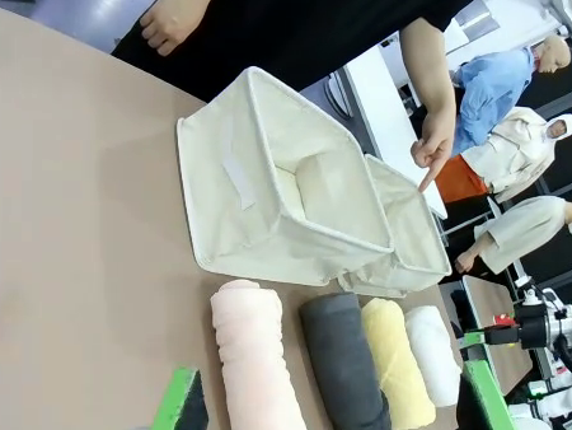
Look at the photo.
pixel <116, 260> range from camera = 43.3 centimetres.
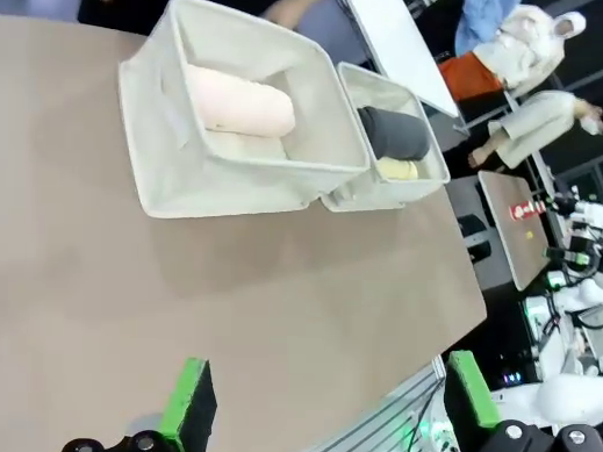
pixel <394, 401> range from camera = 87.3 centimetres.
